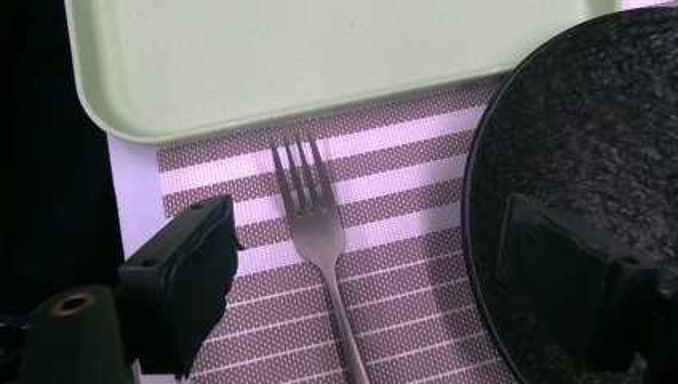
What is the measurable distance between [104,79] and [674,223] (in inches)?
11.04

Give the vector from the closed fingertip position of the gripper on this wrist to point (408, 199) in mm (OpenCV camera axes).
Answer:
(25, -3, 57)

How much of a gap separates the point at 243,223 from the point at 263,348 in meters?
0.06

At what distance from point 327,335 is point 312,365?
0.01 metres

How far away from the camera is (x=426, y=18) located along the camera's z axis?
18.3 cm

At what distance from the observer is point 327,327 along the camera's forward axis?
0.518 feet

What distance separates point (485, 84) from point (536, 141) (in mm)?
41

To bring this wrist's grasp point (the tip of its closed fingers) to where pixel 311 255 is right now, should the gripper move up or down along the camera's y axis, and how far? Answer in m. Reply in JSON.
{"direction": "down", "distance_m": 0.023}

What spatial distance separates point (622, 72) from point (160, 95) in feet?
0.74

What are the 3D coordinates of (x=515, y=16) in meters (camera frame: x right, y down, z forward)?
(0.095, -0.093, 0.184)

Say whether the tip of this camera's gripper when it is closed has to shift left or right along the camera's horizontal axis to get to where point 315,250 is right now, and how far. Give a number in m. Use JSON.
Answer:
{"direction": "left", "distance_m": 0.019}

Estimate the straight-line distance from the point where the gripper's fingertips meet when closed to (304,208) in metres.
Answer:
0.06

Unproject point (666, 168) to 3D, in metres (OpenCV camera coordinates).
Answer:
(0.158, -0.011, 0.167)

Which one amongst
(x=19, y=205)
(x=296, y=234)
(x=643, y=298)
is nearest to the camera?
(x=643, y=298)

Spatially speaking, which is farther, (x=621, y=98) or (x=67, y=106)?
(x=67, y=106)

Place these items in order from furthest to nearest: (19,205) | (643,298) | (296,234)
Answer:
(19,205)
(296,234)
(643,298)

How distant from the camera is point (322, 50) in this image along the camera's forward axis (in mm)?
178

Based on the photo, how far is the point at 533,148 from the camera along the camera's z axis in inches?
6.28

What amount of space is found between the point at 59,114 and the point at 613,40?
0.31 metres

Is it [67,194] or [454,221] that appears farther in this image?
[67,194]

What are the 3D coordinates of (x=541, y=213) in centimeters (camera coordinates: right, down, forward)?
(4.7, 0.5, 8.1)

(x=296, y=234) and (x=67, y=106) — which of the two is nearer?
(x=296, y=234)

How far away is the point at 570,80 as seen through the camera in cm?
16.3

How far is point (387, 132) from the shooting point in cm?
17.4

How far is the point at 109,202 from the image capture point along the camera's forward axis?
0.21 meters

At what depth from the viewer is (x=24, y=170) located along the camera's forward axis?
20.6 cm

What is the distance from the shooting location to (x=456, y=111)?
7.01 inches
